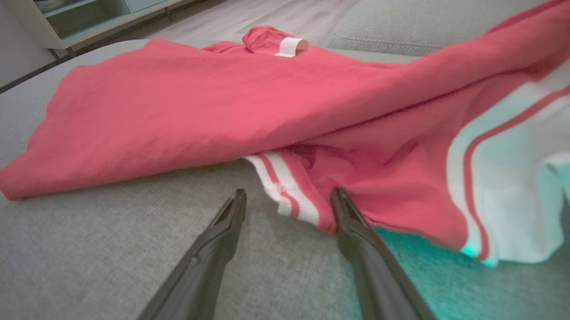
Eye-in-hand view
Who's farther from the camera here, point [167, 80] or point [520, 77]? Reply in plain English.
Of the pair point [167, 80] and point [520, 77], the one farther out is point [167, 80].

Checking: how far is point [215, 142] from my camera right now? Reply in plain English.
The image puts point [215, 142] at a depth of 4.2 inches.

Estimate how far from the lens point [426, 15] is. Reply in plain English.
The distance from the camera to point [426, 15] is 14.1 inches.

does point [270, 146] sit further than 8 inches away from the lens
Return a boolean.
false

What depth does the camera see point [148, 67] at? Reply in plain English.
The estimated depth of point [148, 67] from the camera is 6.8 inches.

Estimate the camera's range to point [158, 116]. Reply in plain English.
The image puts point [158, 116] at a depth of 5.1 inches.

